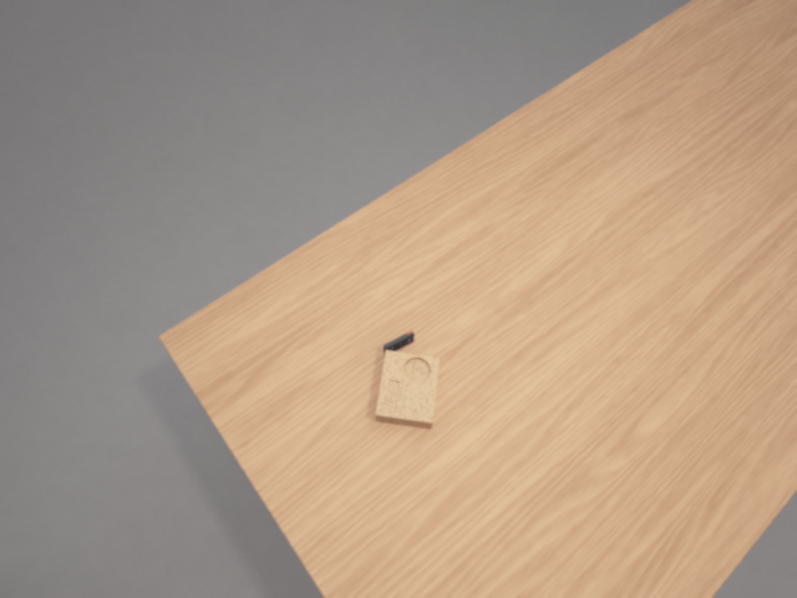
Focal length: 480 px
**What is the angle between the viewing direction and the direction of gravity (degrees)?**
27

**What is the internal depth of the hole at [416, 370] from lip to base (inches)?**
0.3

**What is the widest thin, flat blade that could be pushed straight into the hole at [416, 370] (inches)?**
1.7

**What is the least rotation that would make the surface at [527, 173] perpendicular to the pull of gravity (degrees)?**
0

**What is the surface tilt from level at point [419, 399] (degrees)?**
0

